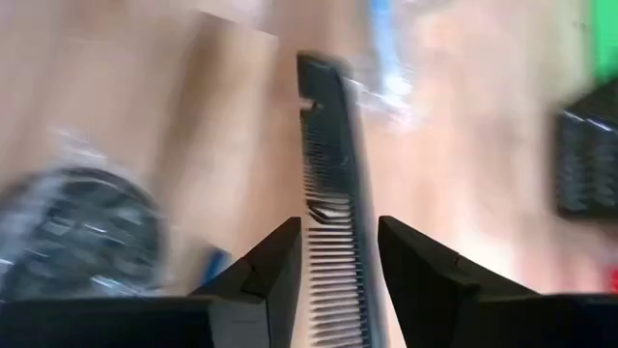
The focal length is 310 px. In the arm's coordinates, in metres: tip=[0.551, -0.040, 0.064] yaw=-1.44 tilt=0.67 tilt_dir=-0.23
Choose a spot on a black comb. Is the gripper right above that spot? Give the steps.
Black comb: pixel (329, 193)
Spot straight below the gripper: (304, 236)
Error right in the picture ≈ 0.014 m
Error up in the picture ≈ 0.023 m
Picture right, in the arm's axes = (cos(yaw), sin(yaw)) = (cos(-1.44), sin(-1.44)) = (0.130, -0.991)
Picture up, in the arm's axes = (-sin(yaw), cos(yaw)) = (0.991, 0.130)
Move = error right * picture right + error up * picture up = 0.014 * (0.130, -0.991) + 0.023 * (0.991, 0.130) = (0.025, -0.011) m
Target = tip + move = (0.551, -0.040) + (0.025, -0.011) = (0.576, -0.051) m
Length of the move = sqrt(0.025^2 + (-0.011)^2) = 0.027 m
Lined up (within 0.02 m)? 0.027 >= 0.02, so no
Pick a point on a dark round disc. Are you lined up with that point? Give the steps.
Dark round disc: pixel (92, 237)
Spot straight below the gripper: (304, 236)
Error right in the picture ≈ -0.093 m
Error up in the picture ≈ -0.003 m
Picture right, in the arm's axes = (cos(yaw), sin(yaw)) = (cos(-1.44), sin(-1.44)) = (0.130, -0.991)
Picture up, in the arm's axes = (-sin(yaw), cos(yaw)) = (0.991, 0.130)
Move = error right * picture right + error up * picture up = -0.093 * (0.130, -0.991) + (-0.003) * (0.991, 0.130) = (-0.015, 0.092) m
Target = tip + move = (0.551, -0.040) + (-0.015, 0.092) = (0.536, 0.052) m
Length of the move = sqrt((-0.015)^2 + 0.092^2) = 0.093 m
Lined up (within 0.02 m)? 0.093 >= 0.02, so no
